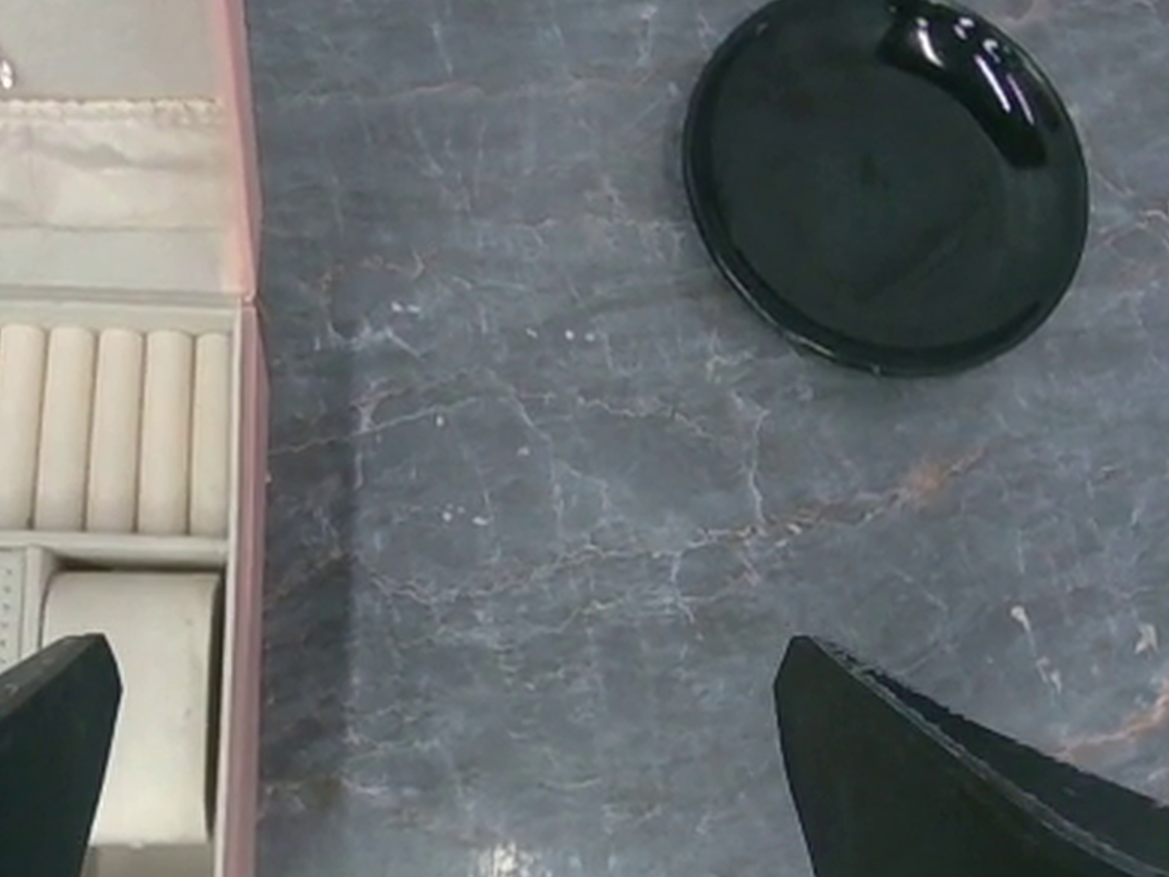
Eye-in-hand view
Query: Find the round black disc. Give the pixel, then the depth in inches. Write "none" for anything that's not in the picture.
Result: (887, 173), 17.0 in
